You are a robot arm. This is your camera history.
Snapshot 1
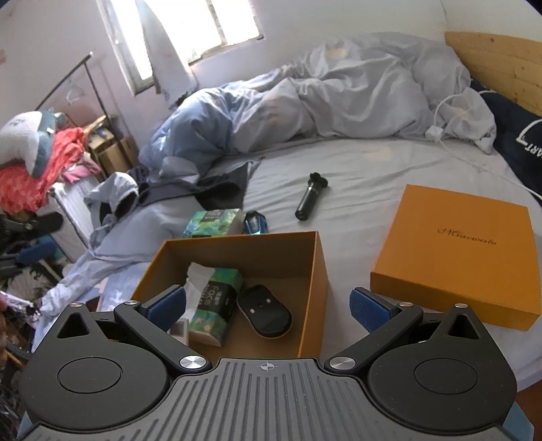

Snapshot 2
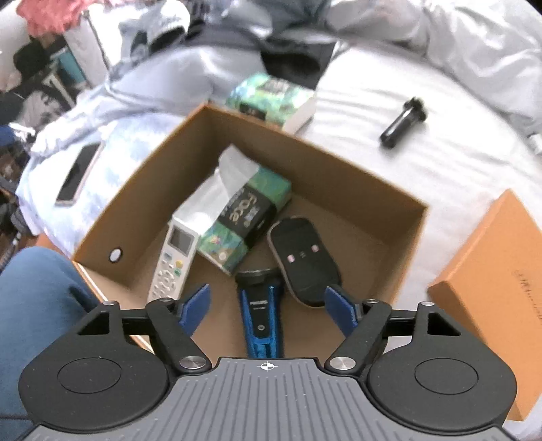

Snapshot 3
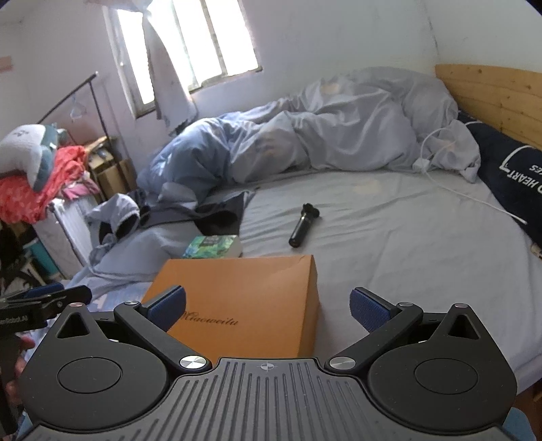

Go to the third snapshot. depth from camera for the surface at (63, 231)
97.6 centimetres
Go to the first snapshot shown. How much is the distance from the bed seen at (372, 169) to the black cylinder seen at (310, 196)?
20.9 centimetres
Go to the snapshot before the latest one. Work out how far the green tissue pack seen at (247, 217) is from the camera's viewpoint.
27.6 centimetres
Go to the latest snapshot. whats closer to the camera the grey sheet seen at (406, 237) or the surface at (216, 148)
The grey sheet seen at (406, 237)
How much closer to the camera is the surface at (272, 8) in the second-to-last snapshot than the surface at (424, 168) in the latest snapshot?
21.5 centimetres
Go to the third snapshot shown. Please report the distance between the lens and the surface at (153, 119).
137.8 centimetres
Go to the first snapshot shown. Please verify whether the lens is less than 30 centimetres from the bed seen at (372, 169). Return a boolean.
False
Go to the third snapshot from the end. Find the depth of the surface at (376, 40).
80.3 centimetres
